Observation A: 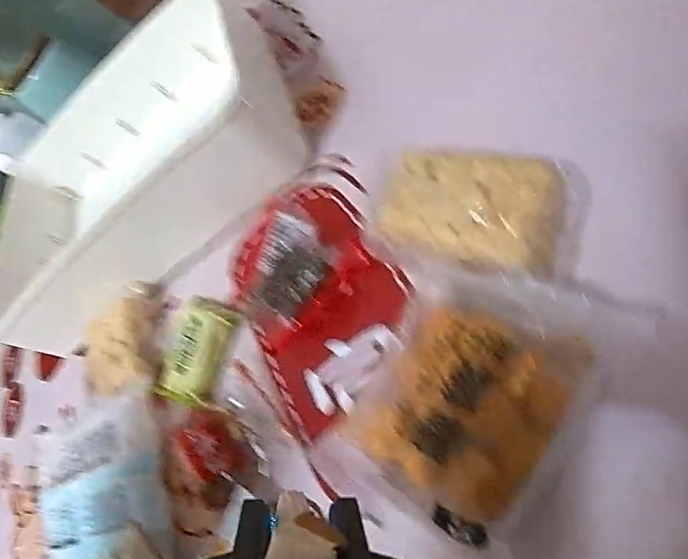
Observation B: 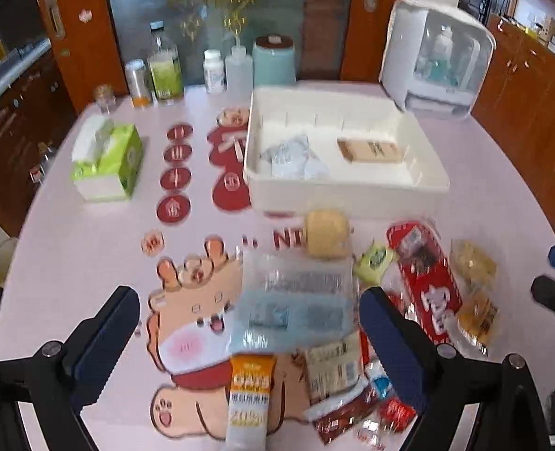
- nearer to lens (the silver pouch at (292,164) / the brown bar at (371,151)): The silver pouch.
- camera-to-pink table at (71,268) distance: 0.351m.
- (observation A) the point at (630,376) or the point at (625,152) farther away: The point at (625,152).
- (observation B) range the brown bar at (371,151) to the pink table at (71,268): 0.568m.
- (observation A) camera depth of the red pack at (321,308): 0.293m.
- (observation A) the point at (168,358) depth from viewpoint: 0.359m.
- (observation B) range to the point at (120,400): 0.261m.
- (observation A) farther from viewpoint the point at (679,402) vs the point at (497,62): The point at (497,62).
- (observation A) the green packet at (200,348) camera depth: 0.318m.
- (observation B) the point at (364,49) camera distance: 0.663m.
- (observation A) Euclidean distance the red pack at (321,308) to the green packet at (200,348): 0.085m.
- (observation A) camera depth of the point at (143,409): 0.321m.
